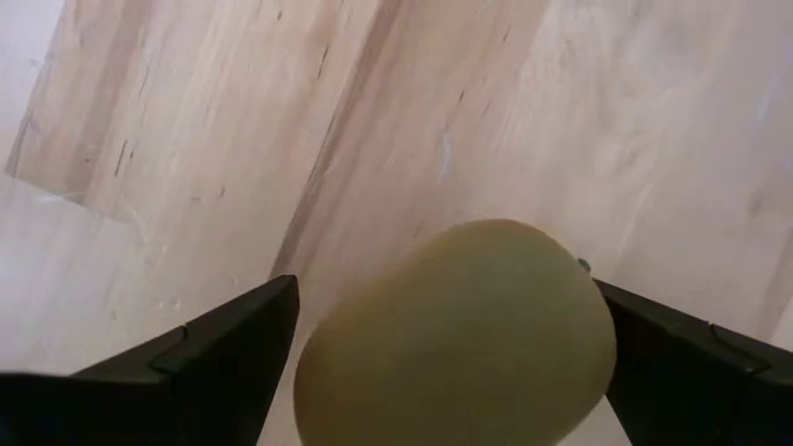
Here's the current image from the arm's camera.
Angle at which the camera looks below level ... 86 degrees
